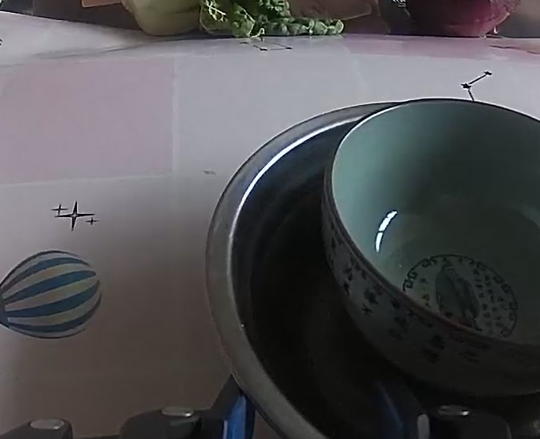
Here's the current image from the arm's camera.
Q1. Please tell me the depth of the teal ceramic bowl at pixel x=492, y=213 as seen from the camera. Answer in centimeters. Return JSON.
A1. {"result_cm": 20.9}

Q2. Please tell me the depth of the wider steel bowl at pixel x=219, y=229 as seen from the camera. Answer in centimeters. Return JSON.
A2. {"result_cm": 17.1}

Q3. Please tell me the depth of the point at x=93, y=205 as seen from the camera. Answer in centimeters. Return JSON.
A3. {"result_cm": 24.7}

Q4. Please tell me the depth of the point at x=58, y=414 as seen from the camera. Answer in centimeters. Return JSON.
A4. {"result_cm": 18.0}

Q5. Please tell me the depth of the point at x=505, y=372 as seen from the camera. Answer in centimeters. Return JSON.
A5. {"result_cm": 14.0}

